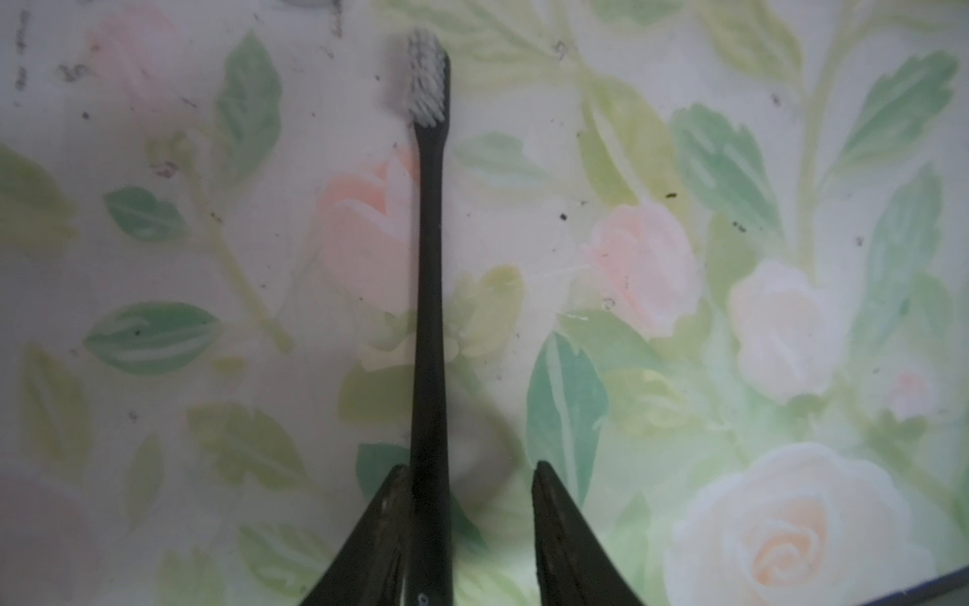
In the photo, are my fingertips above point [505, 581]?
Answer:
yes
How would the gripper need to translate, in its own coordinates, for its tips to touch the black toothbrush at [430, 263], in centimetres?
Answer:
1.3 to the left, then 5.1 up, then 3.0 forward
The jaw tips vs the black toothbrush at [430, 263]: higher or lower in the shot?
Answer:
lower
